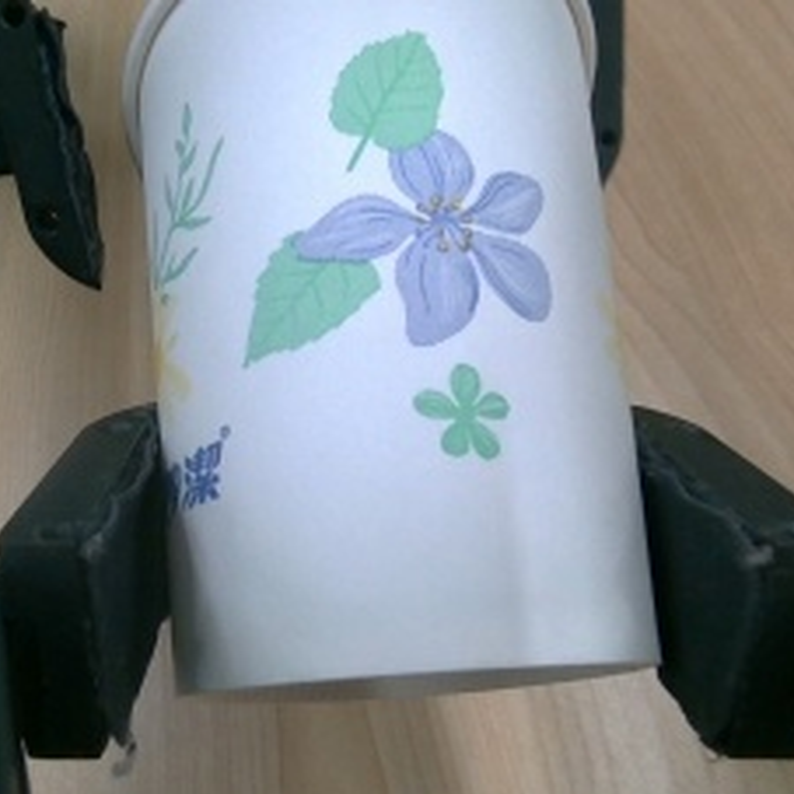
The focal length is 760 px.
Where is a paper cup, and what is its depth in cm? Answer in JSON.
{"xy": [410, 526], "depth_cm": 7.0}
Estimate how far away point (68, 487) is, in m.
0.077
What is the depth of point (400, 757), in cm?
17.0
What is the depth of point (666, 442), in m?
0.087
